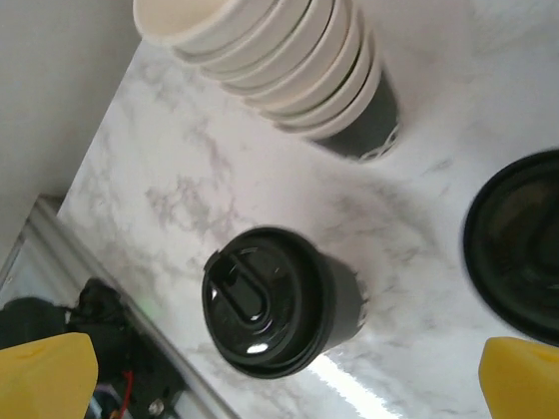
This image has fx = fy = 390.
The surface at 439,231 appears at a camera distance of 29.3 cm.
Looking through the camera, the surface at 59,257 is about 55.6 cm away.
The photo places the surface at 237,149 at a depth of 41.7 cm.
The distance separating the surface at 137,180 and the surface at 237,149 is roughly 15.9 cm.
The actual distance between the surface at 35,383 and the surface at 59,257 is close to 55.1 cm.
